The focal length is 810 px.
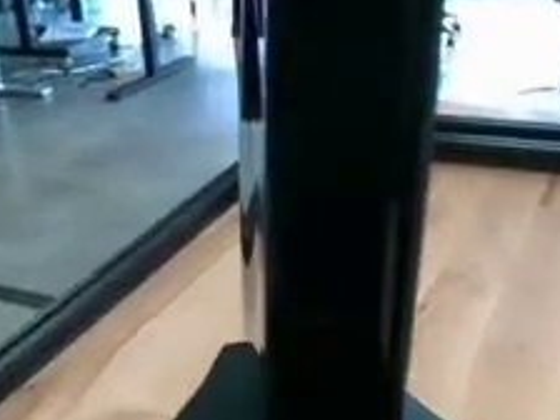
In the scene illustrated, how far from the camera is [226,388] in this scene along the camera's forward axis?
0.090 meters

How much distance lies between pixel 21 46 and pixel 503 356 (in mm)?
4777

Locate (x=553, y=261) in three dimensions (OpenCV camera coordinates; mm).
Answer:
(182, 35, 553)

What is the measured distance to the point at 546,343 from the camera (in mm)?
465

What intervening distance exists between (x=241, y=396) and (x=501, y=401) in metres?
0.360

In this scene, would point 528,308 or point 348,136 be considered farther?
point 528,308

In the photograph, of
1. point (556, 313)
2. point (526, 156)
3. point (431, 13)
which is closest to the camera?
point (431, 13)

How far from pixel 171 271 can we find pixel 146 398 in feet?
0.486

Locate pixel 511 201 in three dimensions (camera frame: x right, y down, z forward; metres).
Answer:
(0.179, -0.006, 0.647)

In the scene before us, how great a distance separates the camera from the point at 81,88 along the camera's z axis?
4.393 meters

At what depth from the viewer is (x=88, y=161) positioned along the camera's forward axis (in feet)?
11.084

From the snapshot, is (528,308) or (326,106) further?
(528,308)

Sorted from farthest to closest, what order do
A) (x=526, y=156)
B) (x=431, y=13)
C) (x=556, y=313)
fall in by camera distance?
(x=526, y=156), (x=556, y=313), (x=431, y=13)

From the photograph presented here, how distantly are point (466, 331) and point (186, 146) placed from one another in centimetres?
306.4

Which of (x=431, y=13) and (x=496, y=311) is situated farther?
(x=496, y=311)

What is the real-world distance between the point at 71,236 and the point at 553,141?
2.243 metres

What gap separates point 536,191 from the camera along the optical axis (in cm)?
65.9

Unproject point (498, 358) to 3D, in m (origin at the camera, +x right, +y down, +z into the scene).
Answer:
(0.120, 0.083, 0.452)

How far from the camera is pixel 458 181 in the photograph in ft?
2.270

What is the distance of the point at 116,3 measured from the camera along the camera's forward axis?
527.0cm

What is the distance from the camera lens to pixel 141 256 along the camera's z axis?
22.14 inches

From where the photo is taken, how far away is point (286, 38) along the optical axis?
0.059 meters

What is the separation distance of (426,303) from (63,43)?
4633 millimetres
